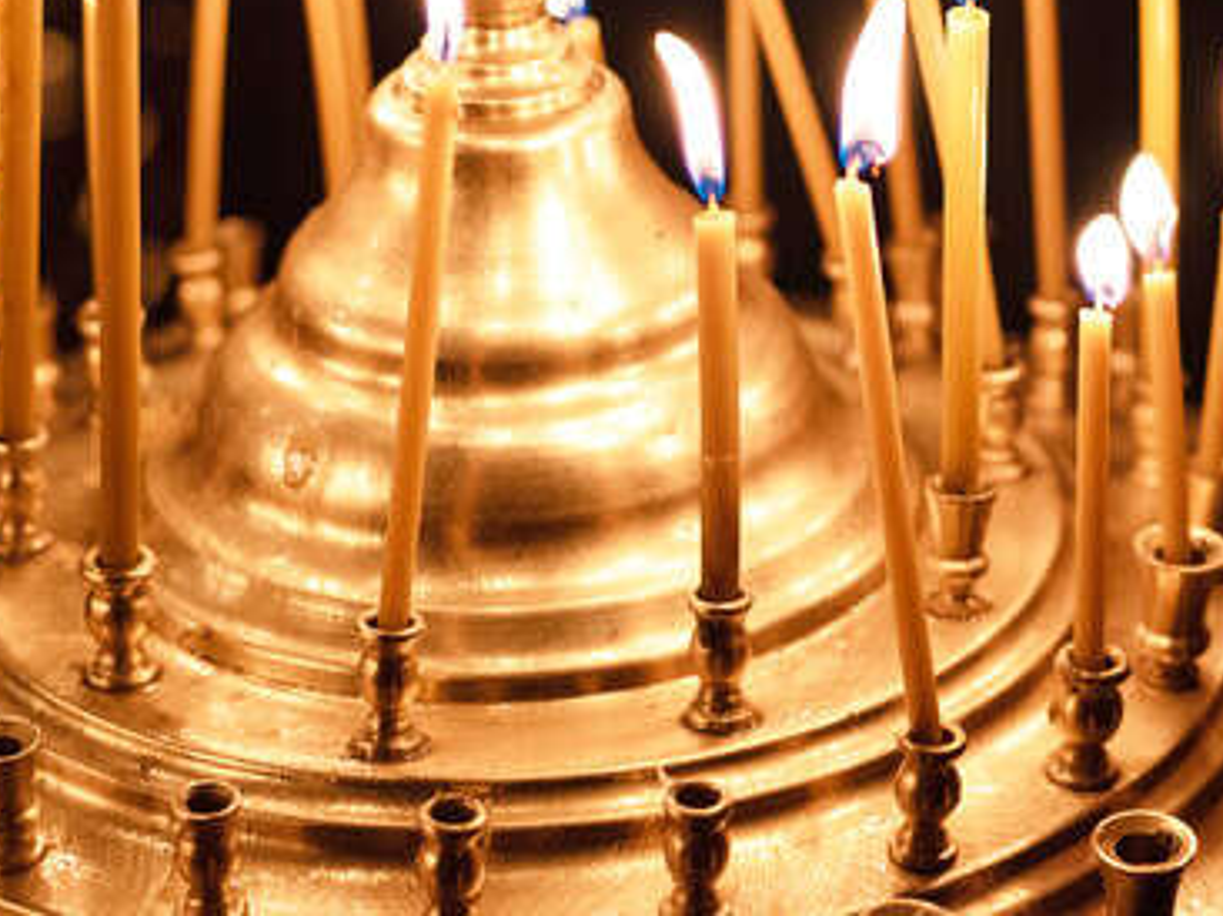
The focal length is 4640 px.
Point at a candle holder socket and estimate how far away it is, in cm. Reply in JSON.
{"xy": [1177, 606], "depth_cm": 87.6}
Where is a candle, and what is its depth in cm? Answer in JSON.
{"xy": [115, 128], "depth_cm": 83.4}
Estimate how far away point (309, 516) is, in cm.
87.3
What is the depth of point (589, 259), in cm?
88.5
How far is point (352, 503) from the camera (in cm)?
87.0
